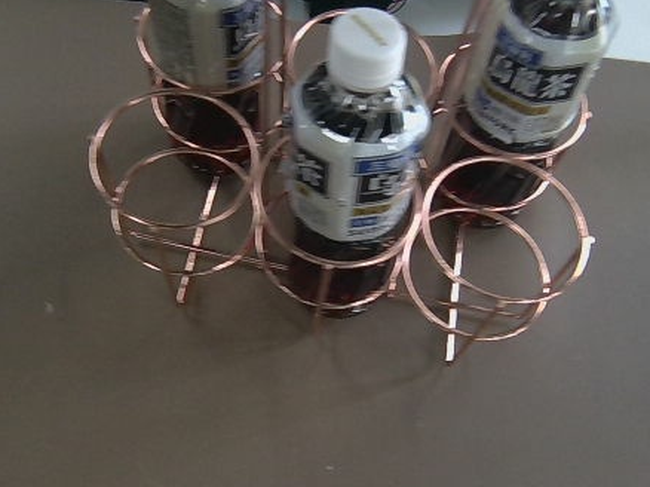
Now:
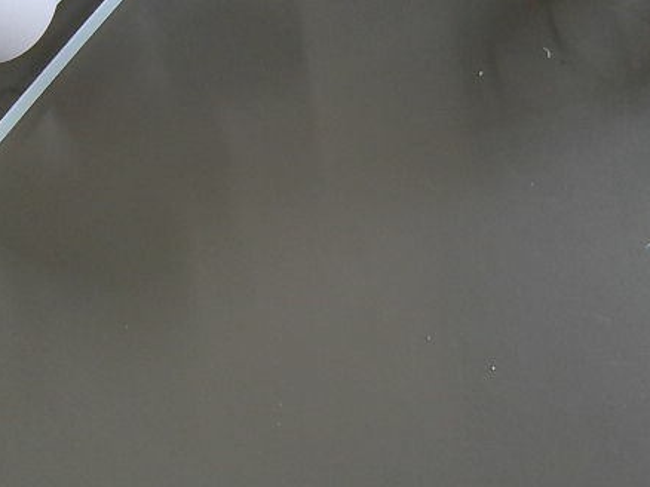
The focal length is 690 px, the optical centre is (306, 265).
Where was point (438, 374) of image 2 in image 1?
out of view
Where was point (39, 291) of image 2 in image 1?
out of view
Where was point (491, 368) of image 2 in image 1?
out of view
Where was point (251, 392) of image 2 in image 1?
out of view
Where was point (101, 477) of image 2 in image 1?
out of view
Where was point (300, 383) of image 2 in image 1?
out of view
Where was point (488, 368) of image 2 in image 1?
out of view
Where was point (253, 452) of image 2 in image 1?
out of view
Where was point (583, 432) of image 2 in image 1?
out of view
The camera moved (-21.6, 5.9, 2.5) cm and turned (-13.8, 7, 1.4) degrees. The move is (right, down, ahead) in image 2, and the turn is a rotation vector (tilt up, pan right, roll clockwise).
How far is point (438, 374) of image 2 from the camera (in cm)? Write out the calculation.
In image 1: out of view, so can't triangulate
Depth by eye ~ 40.8 cm
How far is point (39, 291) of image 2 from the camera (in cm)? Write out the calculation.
In image 1: out of view, so can't triangulate
Depth by eye ~ 40.0 cm
